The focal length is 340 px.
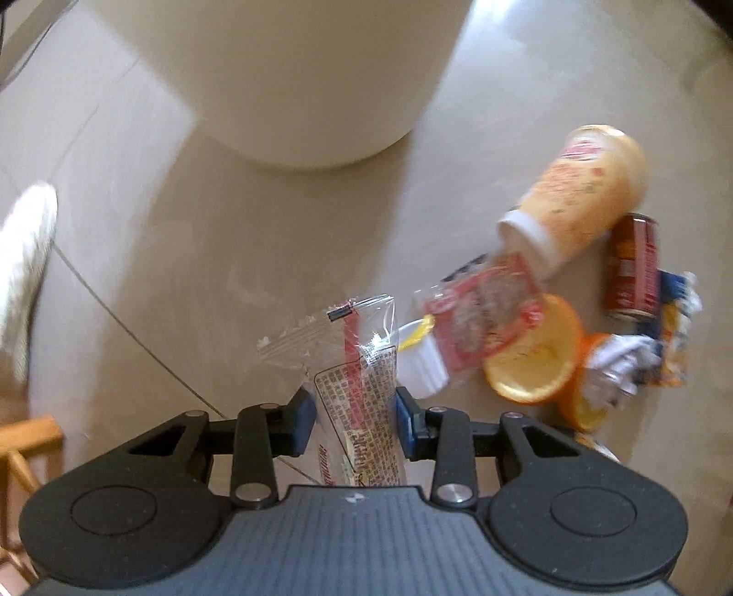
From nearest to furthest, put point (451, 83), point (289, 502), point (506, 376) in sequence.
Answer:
point (289, 502) → point (506, 376) → point (451, 83)

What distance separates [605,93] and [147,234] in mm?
518

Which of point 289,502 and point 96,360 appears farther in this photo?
point 96,360

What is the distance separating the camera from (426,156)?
265 mm

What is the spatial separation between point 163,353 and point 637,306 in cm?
41.3

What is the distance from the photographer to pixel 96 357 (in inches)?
10.15

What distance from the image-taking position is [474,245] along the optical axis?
0.264 metres

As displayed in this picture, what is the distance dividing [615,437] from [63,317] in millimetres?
599

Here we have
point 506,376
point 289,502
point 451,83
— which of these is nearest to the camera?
point 289,502

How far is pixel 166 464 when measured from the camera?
0.199ft

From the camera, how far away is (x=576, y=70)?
0.843ft

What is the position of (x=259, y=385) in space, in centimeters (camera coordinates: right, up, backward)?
(-7.2, -5.7, -24.8)

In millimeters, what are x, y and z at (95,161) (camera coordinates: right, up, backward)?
(-280, 161, -261)

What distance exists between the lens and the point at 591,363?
21.6cm

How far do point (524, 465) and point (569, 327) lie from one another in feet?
0.605

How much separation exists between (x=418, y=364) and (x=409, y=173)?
0.155 m

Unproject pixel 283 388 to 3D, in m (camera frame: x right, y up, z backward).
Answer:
(-0.053, -0.059, -0.248)

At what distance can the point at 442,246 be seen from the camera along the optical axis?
26.4cm

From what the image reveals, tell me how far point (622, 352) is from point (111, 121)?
1.754 feet

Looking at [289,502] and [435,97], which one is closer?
[289,502]

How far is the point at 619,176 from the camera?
193 mm

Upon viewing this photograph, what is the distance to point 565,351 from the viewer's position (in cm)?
20.6

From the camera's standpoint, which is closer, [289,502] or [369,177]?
[289,502]
